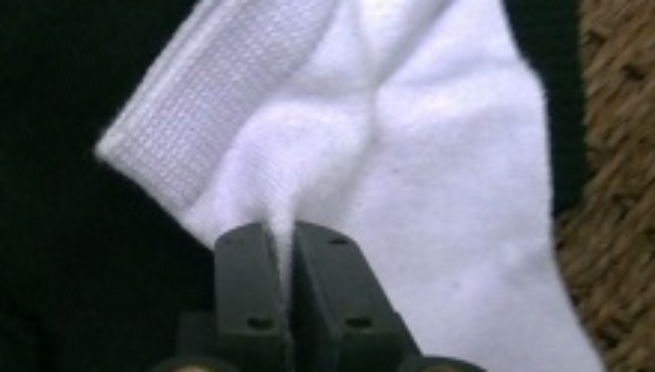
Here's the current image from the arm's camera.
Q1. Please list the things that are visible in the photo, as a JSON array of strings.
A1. ["white sock", "gripper jaws", "dark fabric", "brown woven surface"]

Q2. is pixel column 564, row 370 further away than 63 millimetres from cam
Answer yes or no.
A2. Yes.

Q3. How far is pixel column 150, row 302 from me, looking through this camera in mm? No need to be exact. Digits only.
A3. 103

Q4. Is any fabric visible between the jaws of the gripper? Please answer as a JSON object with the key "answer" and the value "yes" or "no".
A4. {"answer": "yes"}

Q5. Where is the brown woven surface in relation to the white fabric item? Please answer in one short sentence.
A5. The brown woven surface is to the right of the white fabric item.

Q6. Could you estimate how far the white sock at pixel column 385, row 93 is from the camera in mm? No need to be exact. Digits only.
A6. 118

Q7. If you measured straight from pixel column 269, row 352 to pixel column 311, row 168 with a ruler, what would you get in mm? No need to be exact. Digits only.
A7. 34

